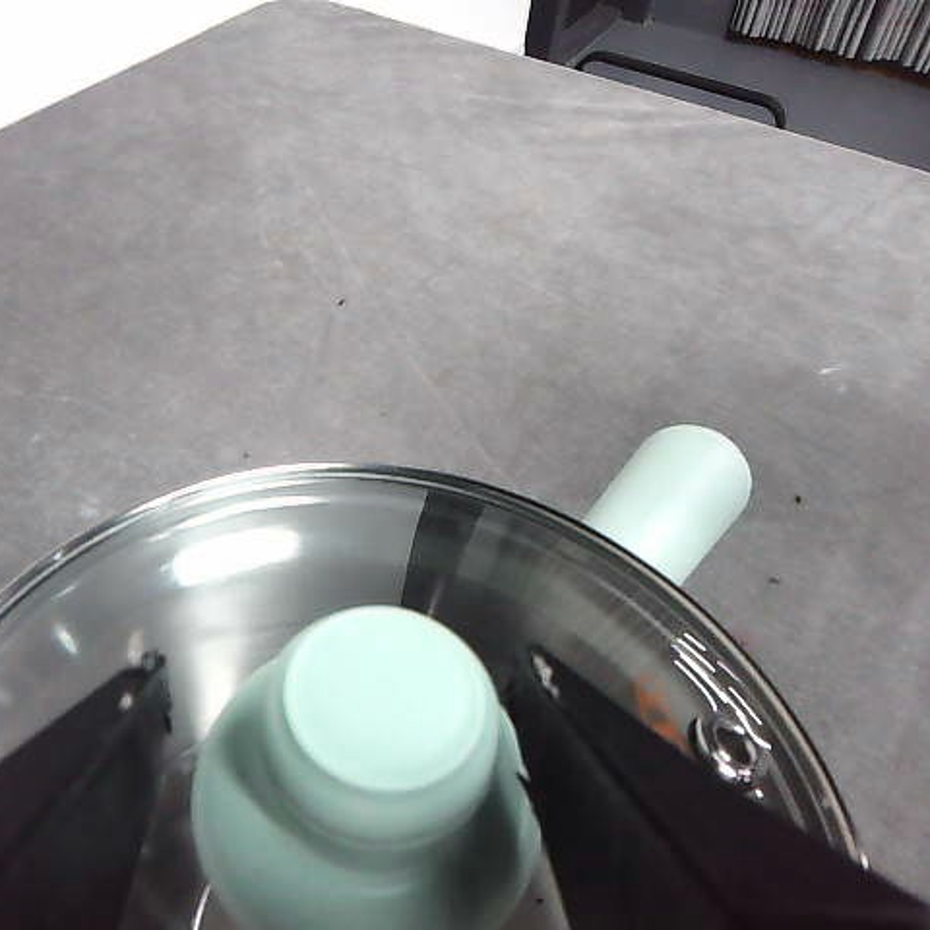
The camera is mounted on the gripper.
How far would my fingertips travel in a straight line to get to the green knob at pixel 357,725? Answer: 0.7 inches.
